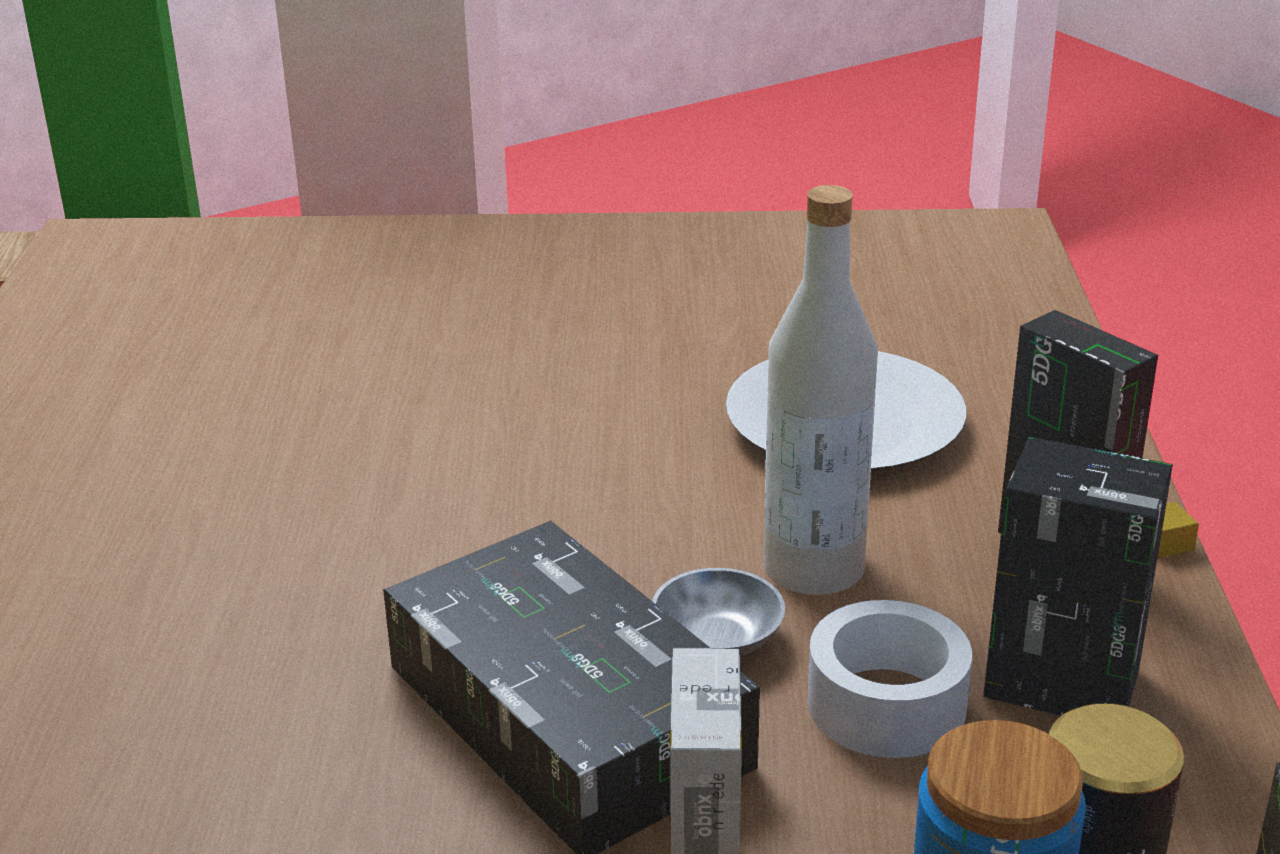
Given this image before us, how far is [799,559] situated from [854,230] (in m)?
0.640

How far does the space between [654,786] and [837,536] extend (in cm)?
27.3

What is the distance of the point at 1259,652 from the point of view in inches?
92.22

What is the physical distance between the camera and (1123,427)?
1.239 metres

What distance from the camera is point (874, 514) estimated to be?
4.553 ft

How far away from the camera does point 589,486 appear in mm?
1428

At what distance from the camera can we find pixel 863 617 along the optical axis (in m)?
1.197

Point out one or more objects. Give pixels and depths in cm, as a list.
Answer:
- bottle (820, 415): 122.0 cm
- box (553, 679): 111.2 cm

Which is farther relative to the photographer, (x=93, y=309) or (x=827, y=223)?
(x=93, y=309)

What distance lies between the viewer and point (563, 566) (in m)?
1.216

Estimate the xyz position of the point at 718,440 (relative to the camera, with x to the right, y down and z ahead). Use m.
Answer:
(0.066, 0.011, 1.486)

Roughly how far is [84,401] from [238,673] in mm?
435

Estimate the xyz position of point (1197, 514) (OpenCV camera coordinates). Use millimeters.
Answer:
(825, 130, 2623)

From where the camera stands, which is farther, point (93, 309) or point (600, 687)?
point (93, 309)

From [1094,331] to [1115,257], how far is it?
2.207 metres

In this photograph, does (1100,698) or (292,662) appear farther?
(292,662)

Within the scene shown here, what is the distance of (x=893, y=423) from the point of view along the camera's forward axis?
1.498 metres

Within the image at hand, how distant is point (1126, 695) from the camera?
1.150 metres
